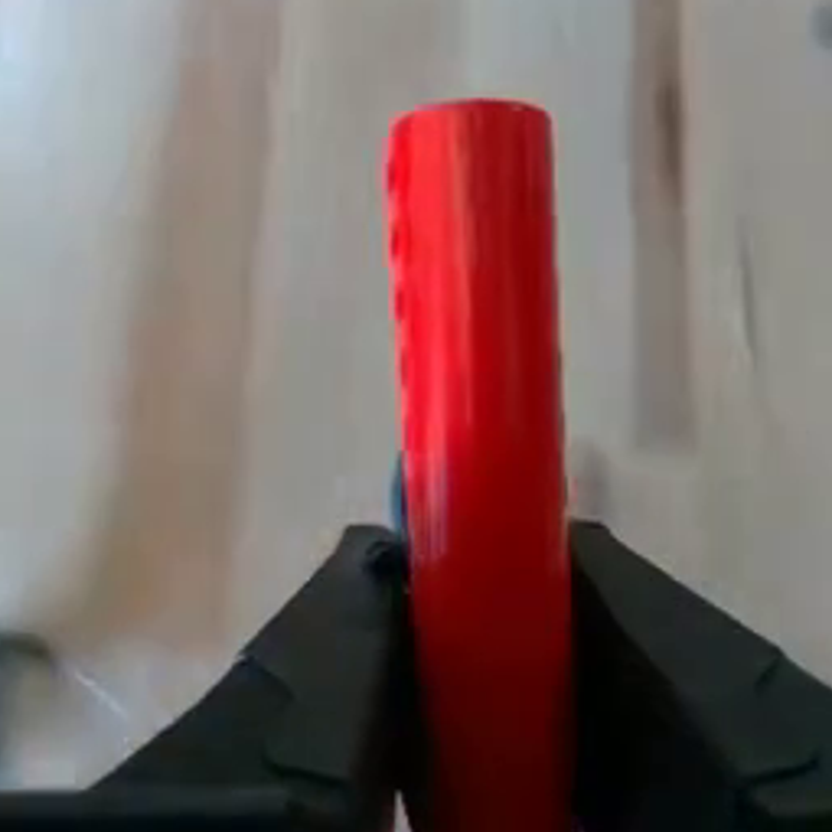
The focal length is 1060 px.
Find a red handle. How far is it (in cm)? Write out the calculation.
Pixel: (471, 168)
Edge pixels: (412, 539), (562, 532)
Apparent size = sqrt((562 - 412)^2 + (539 - 532)^2) = 150 px
Physical size ≈ 1.2 cm
Depth = focal length * physical size / apparent size = 1060 * 1.2 / 150 = 8.5 cm
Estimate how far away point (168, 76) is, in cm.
24.9
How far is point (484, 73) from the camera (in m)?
0.217
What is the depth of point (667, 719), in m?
0.069
